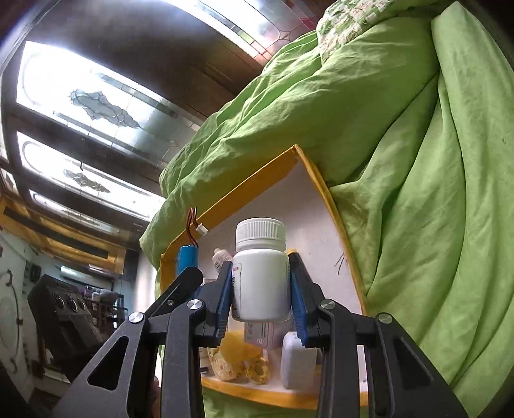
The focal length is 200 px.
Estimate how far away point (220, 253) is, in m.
0.247
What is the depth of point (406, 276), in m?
0.117
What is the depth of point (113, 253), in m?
2.261
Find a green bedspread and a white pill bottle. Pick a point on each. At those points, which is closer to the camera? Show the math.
Green bedspread: at (404, 121), depth ≈ 12.3 cm
White pill bottle: at (261, 298), depth ≈ 9.4 cm
Depths: 9.4 < 12.3
Closer to the camera: white pill bottle
